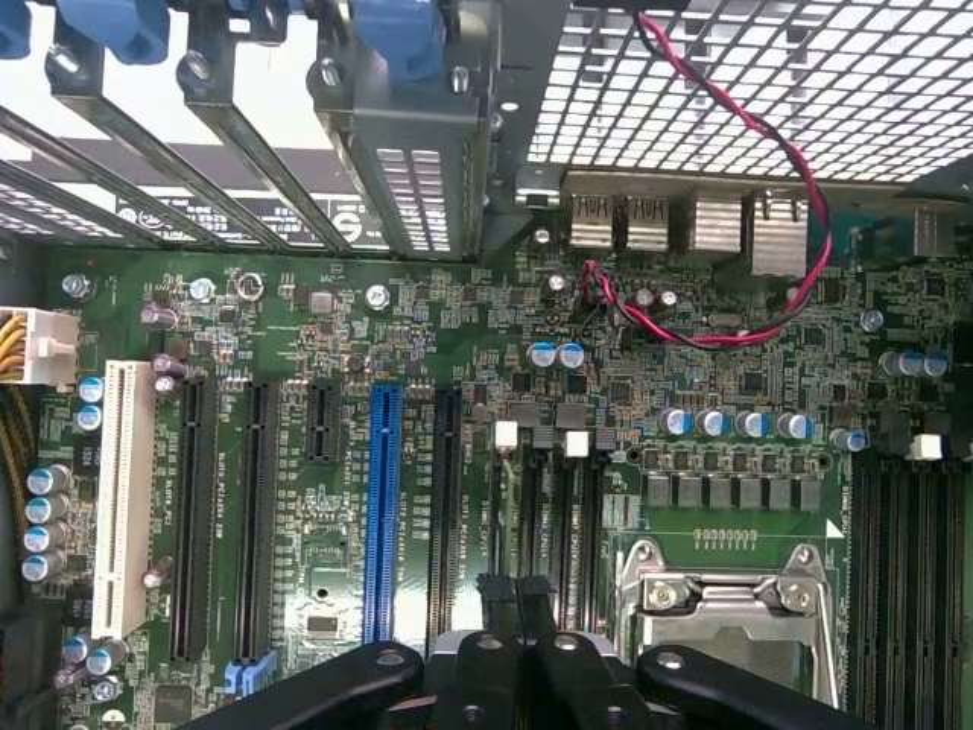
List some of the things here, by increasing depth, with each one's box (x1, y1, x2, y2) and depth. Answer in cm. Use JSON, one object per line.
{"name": "blue plastic latch", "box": [353, 0, 444, 81], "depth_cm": 8.3}
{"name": "white expansion slot", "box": [91, 360, 155, 639], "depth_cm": 18.5}
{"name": "silver cylindrical capacitor", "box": [21, 551, 67, 582], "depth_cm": 18.7}
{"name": "silver cylindrical capacitor", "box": [23, 522, 68, 554], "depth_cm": 18.7}
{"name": "silver cylindrical capacitor", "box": [24, 493, 70, 525], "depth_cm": 18.7}
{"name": "silver cylindrical capacitor", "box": [140, 304, 179, 332], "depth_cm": 18.7}
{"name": "silver cylindrical capacitor", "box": [85, 639, 128, 677], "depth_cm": 18.8}
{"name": "silver cylindrical capacitor", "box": [26, 464, 71, 496], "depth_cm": 19.0}
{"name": "blue expansion slot", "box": [362, 385, 403, 643], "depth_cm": 19.2}
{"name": "black expansion slot", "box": [306, 383, 341, 464], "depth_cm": 19.3}
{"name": "black memory slot", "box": [170, 379, 217, 660], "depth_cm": 19.4}
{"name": "silver cylindrical capacitor", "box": [695, 409, 728, 438], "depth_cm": 19.6}
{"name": "black memory slot", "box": [234, 383, 278, 662], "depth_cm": 19.6}
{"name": "silver cylindrical capacitor", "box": [658, 408, 692, 436], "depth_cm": 19.6}
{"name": "black memory slot", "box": [427, 388, 462, 646], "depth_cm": 19.7}
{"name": "silver cylindrical capacitor", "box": [734, 411, 769, 438], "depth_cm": 19.7}
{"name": "silver cylindrical capacitor", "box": [777, 414, 813, 440], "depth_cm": 19.7}
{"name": "silver cylindrical capacitor", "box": [879, 351, 924, 377], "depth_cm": 20.2}

